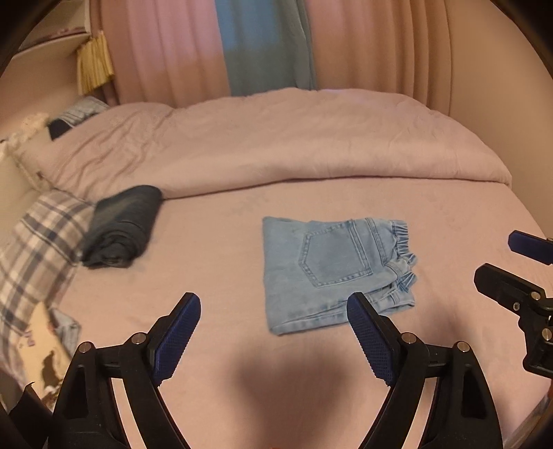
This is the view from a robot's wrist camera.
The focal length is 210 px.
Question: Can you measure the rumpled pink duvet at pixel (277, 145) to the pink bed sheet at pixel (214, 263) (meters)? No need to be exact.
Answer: The distance is about 0.31 meters.

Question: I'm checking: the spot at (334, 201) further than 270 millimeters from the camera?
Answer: Yes.

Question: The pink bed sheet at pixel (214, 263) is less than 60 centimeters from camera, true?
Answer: Yes.

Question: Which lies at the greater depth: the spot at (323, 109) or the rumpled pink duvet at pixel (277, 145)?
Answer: The spot at (323, 109) is farther.

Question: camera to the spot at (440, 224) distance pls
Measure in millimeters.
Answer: The depth is 351 millimeters.

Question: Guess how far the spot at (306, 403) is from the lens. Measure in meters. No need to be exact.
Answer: I'd say 0.20 meters.

